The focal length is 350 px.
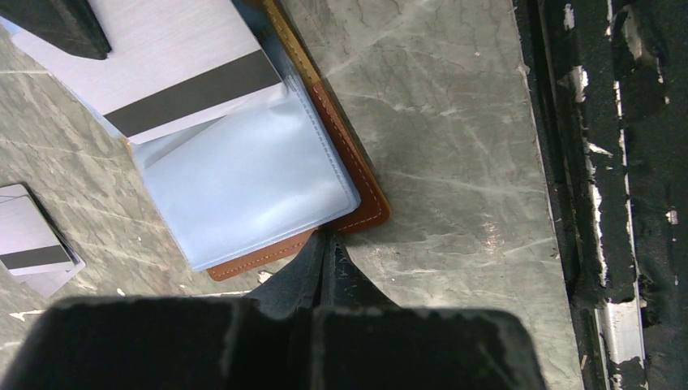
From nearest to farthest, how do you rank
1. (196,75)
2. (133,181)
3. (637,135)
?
(637,135)
(196,75)
(133,181)

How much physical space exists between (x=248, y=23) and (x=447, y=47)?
6.5 cm

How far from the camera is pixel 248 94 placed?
12.5 centimetres

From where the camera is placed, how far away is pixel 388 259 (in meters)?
0.149

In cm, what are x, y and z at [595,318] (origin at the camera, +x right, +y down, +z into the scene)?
(9.4, 4.5, 12.9)

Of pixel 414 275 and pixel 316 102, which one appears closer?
pixel 316 102

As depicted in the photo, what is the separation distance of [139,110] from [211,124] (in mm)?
28

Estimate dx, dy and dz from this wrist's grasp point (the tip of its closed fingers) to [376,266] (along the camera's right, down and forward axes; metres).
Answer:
(0.020, 0.013, 0.003)

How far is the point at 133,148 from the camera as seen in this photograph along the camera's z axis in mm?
148

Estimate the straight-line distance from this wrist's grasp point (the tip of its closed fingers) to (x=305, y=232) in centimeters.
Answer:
1.1

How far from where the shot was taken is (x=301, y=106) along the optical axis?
0.405 feet

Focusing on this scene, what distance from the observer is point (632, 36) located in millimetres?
91

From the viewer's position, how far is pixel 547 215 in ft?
0.391

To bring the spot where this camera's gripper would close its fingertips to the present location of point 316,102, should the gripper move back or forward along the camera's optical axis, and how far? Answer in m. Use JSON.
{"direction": "back", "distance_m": 0.024}

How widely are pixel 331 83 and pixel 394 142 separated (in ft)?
0.101

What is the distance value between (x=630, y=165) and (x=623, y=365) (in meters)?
0.082

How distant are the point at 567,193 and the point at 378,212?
65mm

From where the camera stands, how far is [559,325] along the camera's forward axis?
0.136m

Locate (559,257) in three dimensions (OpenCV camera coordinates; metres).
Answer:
(0.077, 0.021, 0.124)

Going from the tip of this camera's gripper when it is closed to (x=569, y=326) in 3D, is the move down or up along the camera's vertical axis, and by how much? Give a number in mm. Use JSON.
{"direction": "down", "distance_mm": 33}

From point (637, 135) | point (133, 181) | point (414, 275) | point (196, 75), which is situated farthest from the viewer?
point (133, 181)

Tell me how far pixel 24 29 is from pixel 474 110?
5.58 inches

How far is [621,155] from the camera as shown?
4.05 inches

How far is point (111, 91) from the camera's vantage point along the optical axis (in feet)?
0.430

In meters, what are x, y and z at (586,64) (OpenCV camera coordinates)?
(0.068, -0.037, 0.096)

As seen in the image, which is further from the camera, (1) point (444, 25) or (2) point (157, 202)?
(2) point (157, 202)

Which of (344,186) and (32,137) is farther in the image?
(32,137)
